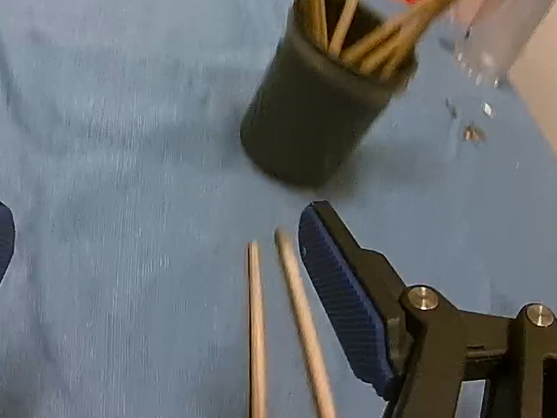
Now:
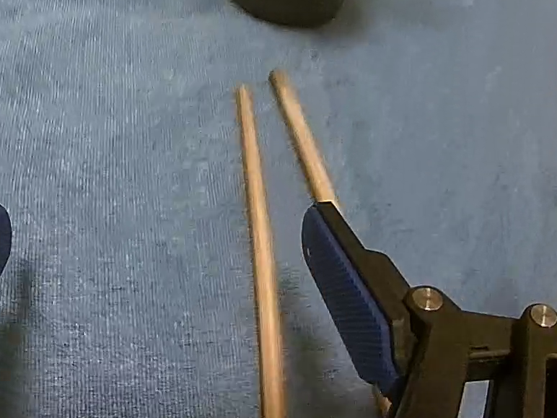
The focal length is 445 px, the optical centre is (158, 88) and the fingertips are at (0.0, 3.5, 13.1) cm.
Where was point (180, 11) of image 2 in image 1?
[206, 167]
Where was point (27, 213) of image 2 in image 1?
[77, 337]
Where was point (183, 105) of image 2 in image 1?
[204, 256]
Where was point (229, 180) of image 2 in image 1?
[236, 322]
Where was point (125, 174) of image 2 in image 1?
[153, 310]
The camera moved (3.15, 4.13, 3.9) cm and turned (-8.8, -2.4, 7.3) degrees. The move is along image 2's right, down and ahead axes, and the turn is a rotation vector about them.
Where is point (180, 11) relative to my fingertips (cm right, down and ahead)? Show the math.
Same point in image 1: (206, 167)
Lens distortion: small
With the camera's turn undone = (206, 167) rotated by (8.8, 2.4, -7.3) degrees = (229, 90)
Shift in y = 90 - 11 = 79 px
Pixels from centre = 90 - 88 = 2 px
Depth = (focal length · move down - pixels from centre · move ahead) / shift = (445 · 4.13 - 2 · 3.9) / 79 = (1837.85 - 7.8) / 79 = 1830.05 / 79 = 23.2 cm
Right of the camera = (x - centre x) · depth / focal length = (180 - 158) · 23.2 / 445 = 1.1 cm
Down from the camera = (y - centre y) · depth / focal length = (11 - 88) · 23.2 / 445 = -4.0 cm
From the fingertips = (right, down, depth) - fingertips = (1.1, -4.0, 23.2) - (0.0, 3.5, 13.1) = (1.1, -7.5, 10.1) cm
Would closing now pinch that exact spot? no
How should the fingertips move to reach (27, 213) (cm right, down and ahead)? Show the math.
Same point in image 1: (77, 337)
Lens distortion: noticeable, but triangulation still works here
With the camera's turn undone = (77, 337) rotated by (8.8, 2.4, -7.3) degrees = (127, 259)
Shift in x = 127 - 27 = 100 px
Pixels from centre = 127 - 158 = -31 px
Depth = (focal length · move right - pixels from centre · move ahead) / shift = (445 · 3.15 - (-31) · 3.9) / 100 = (1401.75 - (-120.9)) / 100 = 1522.65 / 100 = 15.2 cm
Right of the camera ≈ -4.7 cm
Down from the camera ≈ 4.5 cm
From the fingertips = (right, down, depth) - fingertips = (-4.7, 4.5, 15.2) - (0.0, 3.5, 13.1) = (-4.7, 1.0, 2.1) cm
Would closing now pinch that exact spot? no
